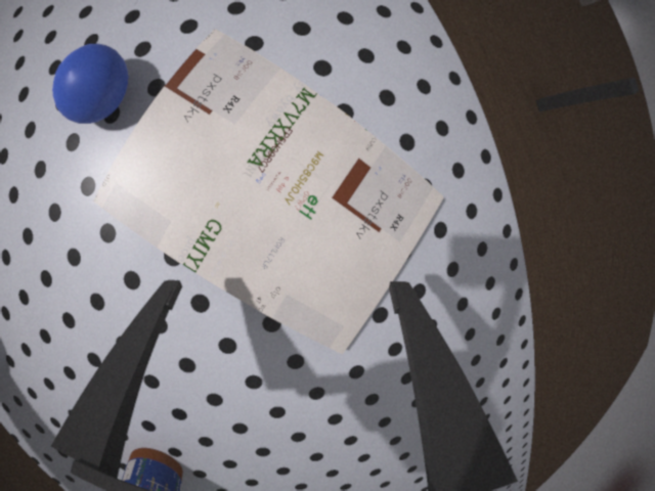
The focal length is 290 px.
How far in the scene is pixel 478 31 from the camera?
40.10 inches

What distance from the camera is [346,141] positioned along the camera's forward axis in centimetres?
19.8

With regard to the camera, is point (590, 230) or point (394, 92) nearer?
point (394, 92)

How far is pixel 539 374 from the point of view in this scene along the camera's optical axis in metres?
1.49

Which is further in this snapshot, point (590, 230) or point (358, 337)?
point (590, 230)

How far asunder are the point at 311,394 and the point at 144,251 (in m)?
0.18

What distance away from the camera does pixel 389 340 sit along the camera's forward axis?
0.24 metres

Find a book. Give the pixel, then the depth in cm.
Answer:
(269,192), 19.1 cm

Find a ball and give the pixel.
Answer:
(90, 83)

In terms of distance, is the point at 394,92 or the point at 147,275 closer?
the point at 147,275

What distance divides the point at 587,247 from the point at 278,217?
7.190ft

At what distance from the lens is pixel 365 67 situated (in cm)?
20.5

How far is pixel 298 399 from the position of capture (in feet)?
0.76

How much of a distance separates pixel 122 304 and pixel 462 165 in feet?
1.01

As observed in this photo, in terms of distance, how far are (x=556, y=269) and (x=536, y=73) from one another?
1132mm

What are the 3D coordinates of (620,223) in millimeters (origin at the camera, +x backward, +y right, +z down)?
(-1597, 2476, -186)

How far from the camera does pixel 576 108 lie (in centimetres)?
126.8

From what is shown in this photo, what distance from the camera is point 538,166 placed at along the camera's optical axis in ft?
3.96

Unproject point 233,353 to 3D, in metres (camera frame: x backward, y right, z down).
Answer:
(-0.213, -0.074, 0.085)
